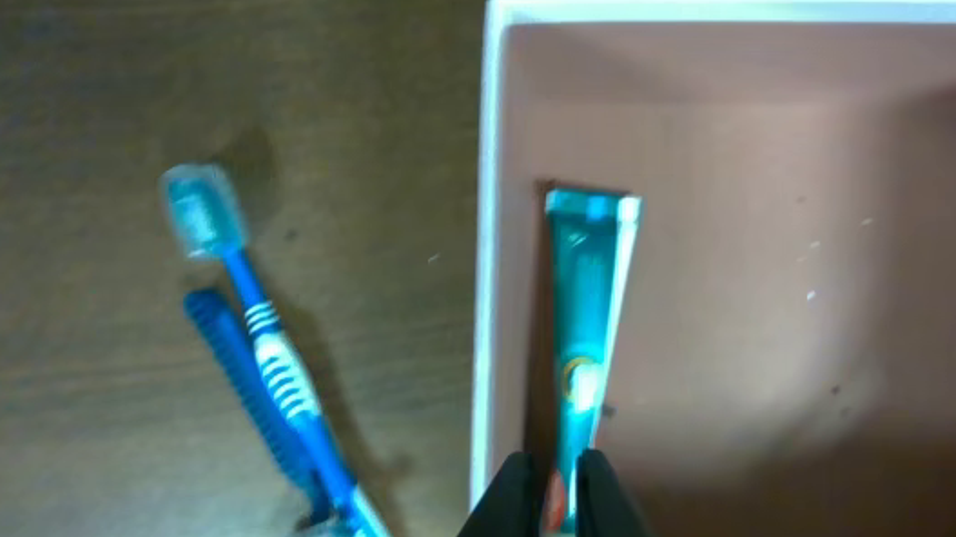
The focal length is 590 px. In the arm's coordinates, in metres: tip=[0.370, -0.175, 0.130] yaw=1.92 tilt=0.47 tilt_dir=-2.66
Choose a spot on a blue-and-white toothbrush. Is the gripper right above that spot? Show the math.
Blue-and-white toothbrush: at (207, 220)
Spot straight below the gripper: (581, 366)
Offset right in the image ≈ -0.140 m
Offset up in the image ≈ 0.054 m
Image right, in the arm's axes = (cos(yaw), sin(yaw)) = (cos(1.92), sin(1.92)) = (-0.342, 0.940)
Image up, in the arm's axes = (-sin(yaw), cos(yaw)) = (-0.940, -0.342)
Move = offset right × image right + offset up × image up = -0.140 × (-0.342, 0.940) + 0.054 × (-0.940, -0.342) = (-0.003, -0.150) m
Goal = tip + move = (0.370, -0.175) + (-0.003, -0.150) = (0.367, -0.325) m
Length of the move = √((-0.003)² + (-0.150)²) = 0.150 m
Lined up (within 0.02 m)? 0.150 ≥ 0.02, so no
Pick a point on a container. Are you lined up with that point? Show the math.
Container: at (869, 438)
Spot straight below the gripper: (581, 366)
Offset right in the image ≈ 0.111 m
Offset up in the image ≈ -0.028 m
Image right, in the arm's axes = (cos(yaw), sin(yaw)) = (cos(1.92), sin(1.92)) = (-0.342, 0.940)
Image up, in the arm's axes = (-sin(yaw), cos(yaw)) = (-0.940, -0.342)
Move = offset right × image right + offset up × image up = 0.111 × (-0.342, 0.940) + (-0.028) × (-0.940, -0.342) = (-0.012, 0.114) m
Goal = tip + move = (0.370, -0.175) + (-0.012, 0.114) = (0.358, -0.061) m
Length of the move = √((-0.012)² + 0.114²) = 0.115 m
Lined up (within 0.02 m)? 0.115 ≥ 0.02, so no
